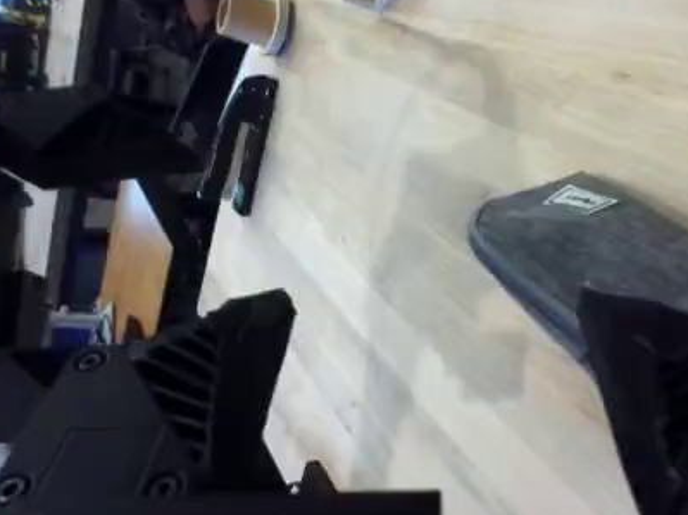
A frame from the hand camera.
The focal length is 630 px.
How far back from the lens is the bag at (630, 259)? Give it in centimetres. Close to 27.2 cm.
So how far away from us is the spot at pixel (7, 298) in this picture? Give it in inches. 13.4 in or so.
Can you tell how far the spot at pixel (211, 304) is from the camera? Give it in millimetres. Looks like 977 mm.
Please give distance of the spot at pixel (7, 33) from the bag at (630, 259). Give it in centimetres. The distance is about 412.6 cm.
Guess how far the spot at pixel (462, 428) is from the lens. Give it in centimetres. That's 45.9 cm.
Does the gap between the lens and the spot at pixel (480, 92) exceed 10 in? yes
